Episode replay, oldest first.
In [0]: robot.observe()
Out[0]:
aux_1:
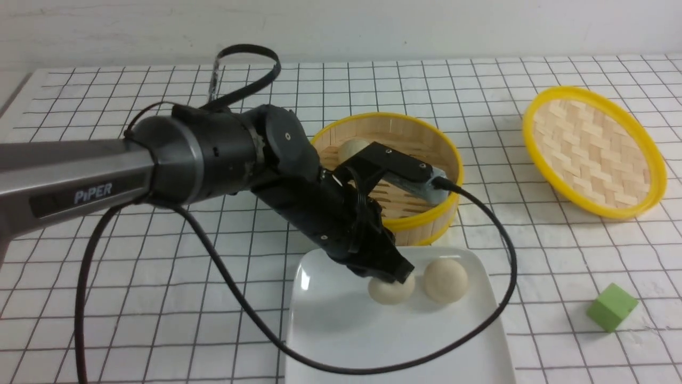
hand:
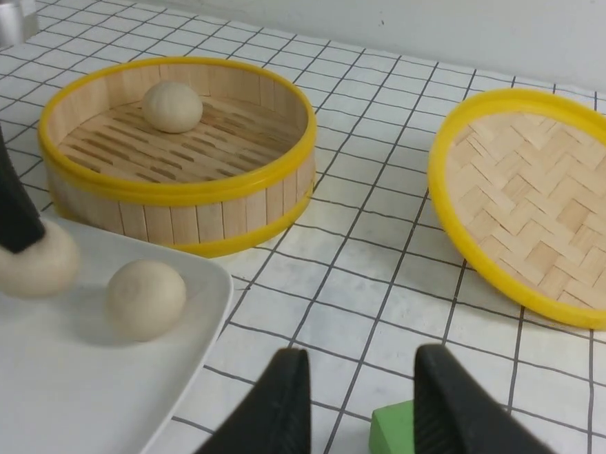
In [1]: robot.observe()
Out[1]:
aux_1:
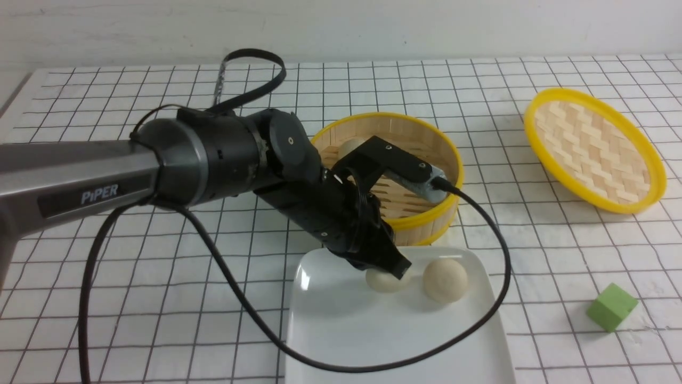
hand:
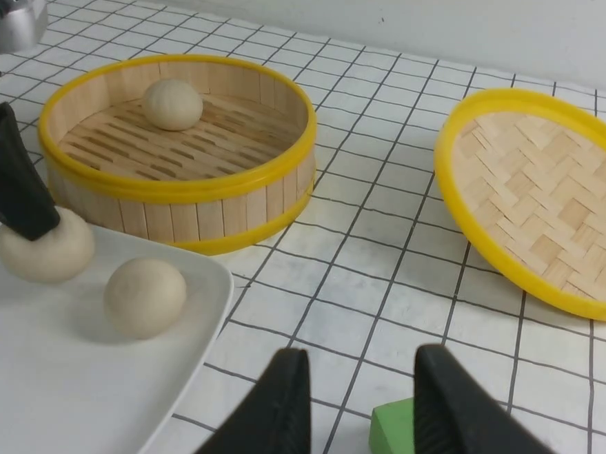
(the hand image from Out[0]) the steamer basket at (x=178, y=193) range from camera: 17.5 inches
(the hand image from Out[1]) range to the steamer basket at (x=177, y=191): 17.5 inches
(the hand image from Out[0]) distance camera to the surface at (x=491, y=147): 19.8 inches
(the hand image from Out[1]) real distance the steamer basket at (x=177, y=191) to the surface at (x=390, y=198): 7.6 inches
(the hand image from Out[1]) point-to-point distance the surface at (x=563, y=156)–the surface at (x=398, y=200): 5.6 inches
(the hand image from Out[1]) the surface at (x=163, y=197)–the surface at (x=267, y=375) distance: 14.1 inches
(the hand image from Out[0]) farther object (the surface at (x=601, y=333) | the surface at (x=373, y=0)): the surface at (x=373, y=0)
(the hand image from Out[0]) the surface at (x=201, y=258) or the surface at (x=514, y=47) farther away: the surface at (x=514, y=47)
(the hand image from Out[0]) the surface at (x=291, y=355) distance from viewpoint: 4.4 inches
